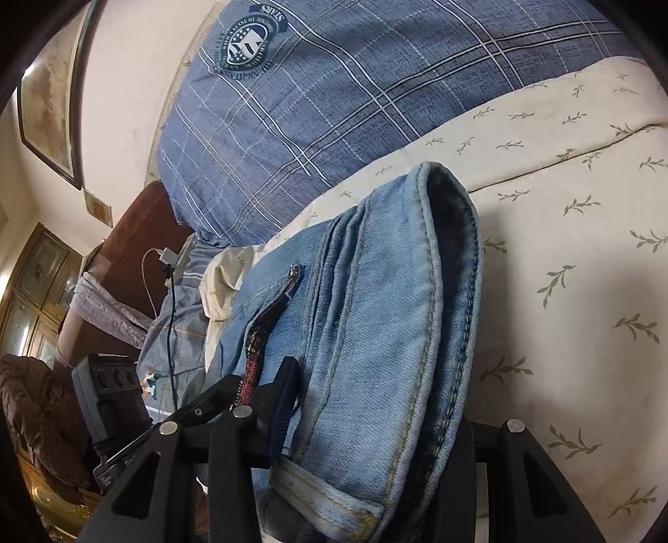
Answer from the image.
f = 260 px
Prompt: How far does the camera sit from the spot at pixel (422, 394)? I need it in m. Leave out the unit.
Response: 0.069

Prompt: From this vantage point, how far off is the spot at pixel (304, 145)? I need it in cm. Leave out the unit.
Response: 33.1

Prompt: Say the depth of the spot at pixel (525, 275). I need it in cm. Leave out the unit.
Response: 11.2

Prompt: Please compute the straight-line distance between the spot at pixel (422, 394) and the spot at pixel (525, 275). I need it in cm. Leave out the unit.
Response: 9.5

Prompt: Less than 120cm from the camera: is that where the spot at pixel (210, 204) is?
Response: yes

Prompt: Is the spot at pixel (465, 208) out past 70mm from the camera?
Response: yes

